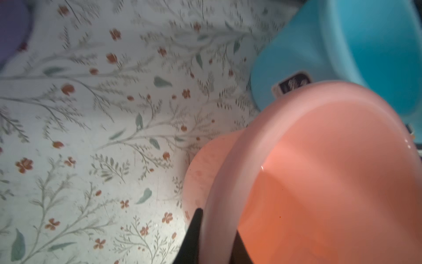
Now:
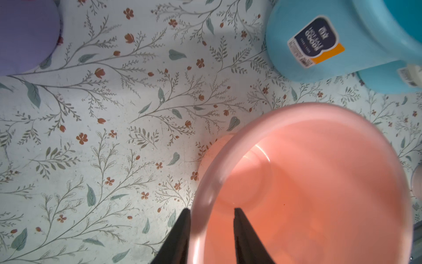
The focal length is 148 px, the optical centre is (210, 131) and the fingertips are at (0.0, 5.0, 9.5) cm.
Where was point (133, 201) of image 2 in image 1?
[82, 252]
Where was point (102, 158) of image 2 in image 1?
[48, 192]
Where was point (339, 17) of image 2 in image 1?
[318, 73]
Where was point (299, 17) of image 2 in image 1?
[283, 67]
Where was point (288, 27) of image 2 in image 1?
[273, 74]
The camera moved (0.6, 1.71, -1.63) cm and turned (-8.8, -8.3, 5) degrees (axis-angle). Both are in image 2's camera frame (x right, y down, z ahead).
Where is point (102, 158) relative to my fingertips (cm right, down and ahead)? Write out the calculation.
Match in image 1: (48, 192)
Lens distortion: small, but non-square pixels can throw off triangulation
Estimated depth: about 24.9 cm
Right of the camera: about -18.3 cm
Down from the camera: about 4.1 cm
From the fingertips = (right, down, depth) - fingertips = (-18.3, 4.1, 24.9) - (0.0, 5.0, 9.5) = (-18.3, -0.9, 15.4) cm
Is that point where the fingertips would close? no
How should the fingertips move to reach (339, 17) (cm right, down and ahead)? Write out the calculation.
Match in image 1: (318, 73)
Lens distortion: small
Corrected for the turn = (318, 73) rotated by (8.8, 8.3, -5) degrees = (359, 22)
Shift in x = 359 - 339 = 20 px
Pixels from centre = 359 - 210 = 149 px
Depth = (focal length * move right - pixels from centre * move ahead) / shift = (148 * 0.6 - 149 * (-1.63)) / 20 = (88.8 - (-242.87)) / 20 = 331.67 / 20 = 16.6 cm
Right of the camera: about 14.4 cm
Down from the camera: about -12.1 cm
From the fingertips = (right, down, depth) - fingertips = (14.4, -12.1, 16.6) - (0.0, 5.0, 9.5) = (14.4, -17.1, 7.1) cm
Is that point where the fingertips would close? no
